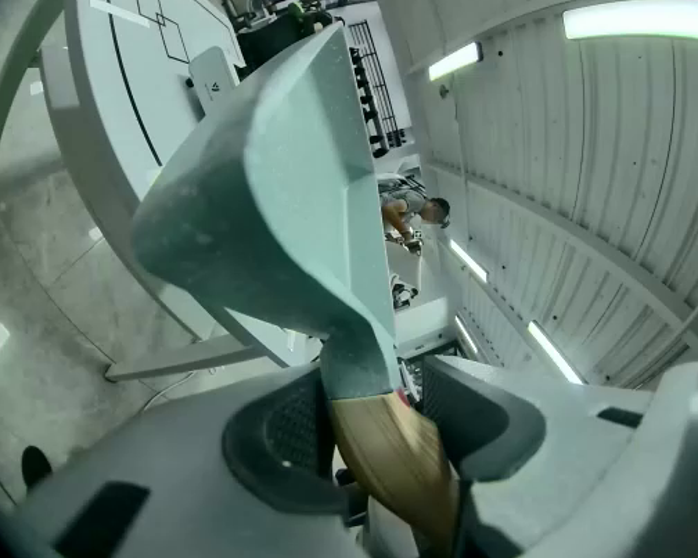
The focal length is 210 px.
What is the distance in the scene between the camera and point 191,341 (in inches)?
16.36

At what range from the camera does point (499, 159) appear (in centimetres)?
191.7

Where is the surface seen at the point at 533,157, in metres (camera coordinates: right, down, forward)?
(1.826, -1.208, 1.404)

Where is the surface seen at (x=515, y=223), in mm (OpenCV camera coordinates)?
(2113, -683, 2109)

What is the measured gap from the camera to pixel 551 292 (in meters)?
1.84

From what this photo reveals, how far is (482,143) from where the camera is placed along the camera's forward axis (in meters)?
2.07

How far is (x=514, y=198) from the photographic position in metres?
1.86

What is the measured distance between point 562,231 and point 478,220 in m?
1.77

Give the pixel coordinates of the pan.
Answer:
(280, 198)

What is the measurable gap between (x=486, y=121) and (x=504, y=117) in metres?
0.34

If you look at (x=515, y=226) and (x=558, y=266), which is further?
(x=515, y=226)

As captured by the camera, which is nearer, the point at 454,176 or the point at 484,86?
the point at 484,86

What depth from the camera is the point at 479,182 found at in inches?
94.40

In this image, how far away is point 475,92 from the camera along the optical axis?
1.68 metres

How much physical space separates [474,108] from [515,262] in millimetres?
2189

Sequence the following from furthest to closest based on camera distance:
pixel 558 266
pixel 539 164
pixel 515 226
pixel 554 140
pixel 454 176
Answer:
pixel 454 176 > pixel 515 226 > pixel 558 266 > pixel 539 164 > pixel 554 140

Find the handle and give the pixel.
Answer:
(391,453)

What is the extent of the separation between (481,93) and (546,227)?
5.793ft

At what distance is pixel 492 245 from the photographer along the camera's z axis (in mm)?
2859
